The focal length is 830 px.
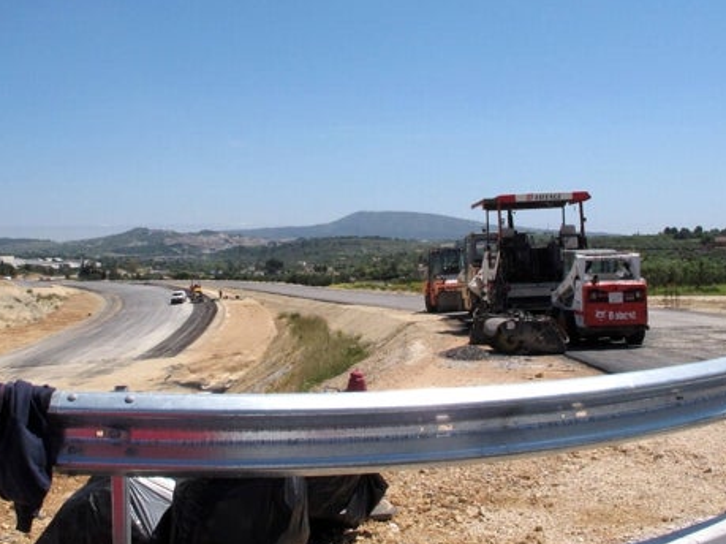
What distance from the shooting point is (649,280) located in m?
51.1

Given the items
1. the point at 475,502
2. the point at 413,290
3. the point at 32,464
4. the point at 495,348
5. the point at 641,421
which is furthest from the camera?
the point at 413,290

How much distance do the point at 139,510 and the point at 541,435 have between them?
6.42ft

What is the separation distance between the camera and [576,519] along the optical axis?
5.01m

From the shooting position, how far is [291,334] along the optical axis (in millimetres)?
45966

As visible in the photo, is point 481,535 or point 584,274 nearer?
point 481,535

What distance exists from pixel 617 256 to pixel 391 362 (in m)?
5.46

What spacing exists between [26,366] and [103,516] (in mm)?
51113

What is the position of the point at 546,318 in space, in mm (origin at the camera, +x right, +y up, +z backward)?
(3636, -929, -16791)

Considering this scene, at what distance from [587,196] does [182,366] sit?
1251 inches

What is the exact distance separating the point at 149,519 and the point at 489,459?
1641 millimetres

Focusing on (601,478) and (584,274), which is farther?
(584,274)

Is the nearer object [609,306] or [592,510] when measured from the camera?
[592,510]

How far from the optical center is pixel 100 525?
3928mm

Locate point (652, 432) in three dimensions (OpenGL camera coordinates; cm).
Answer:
(154, -85, -452)

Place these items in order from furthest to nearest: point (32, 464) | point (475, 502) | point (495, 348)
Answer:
point (495, 348), point (475, 502), point (32, 464)

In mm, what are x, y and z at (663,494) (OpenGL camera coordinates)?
(1958, -1451, -5556)

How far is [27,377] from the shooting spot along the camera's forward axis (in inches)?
1825

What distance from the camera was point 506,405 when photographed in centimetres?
381

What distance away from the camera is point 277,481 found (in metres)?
3.70

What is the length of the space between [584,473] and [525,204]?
46.2 ft

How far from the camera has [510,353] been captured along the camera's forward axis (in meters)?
16.7

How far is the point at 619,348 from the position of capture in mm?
17809
